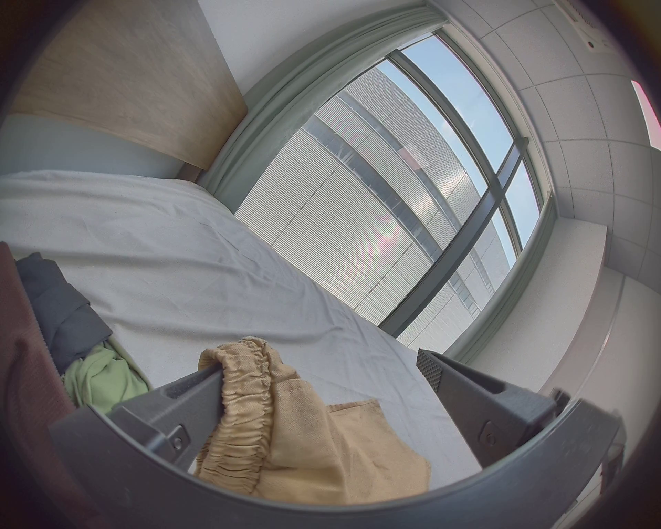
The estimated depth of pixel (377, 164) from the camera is 103.3 cm.
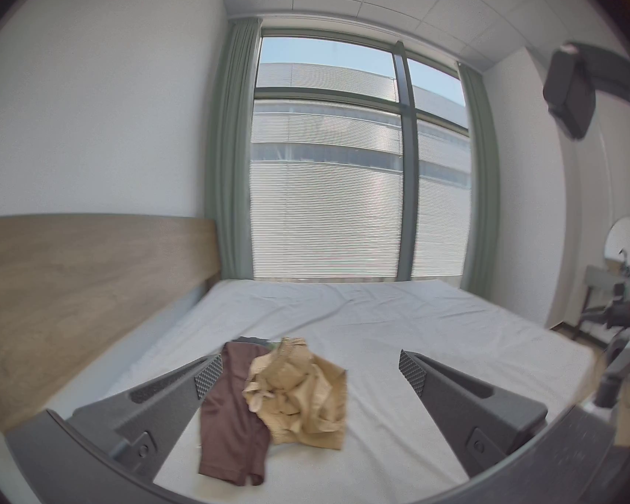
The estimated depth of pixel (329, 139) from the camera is 153.9 cm.
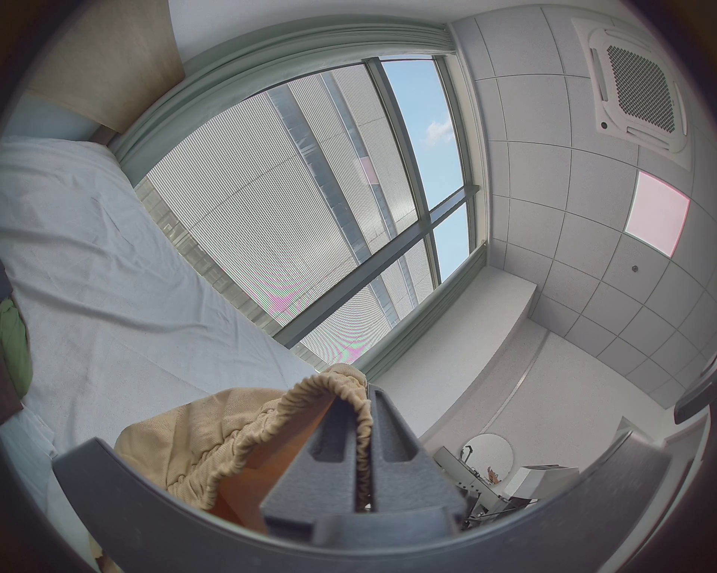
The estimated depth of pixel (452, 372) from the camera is 181.9 cm.
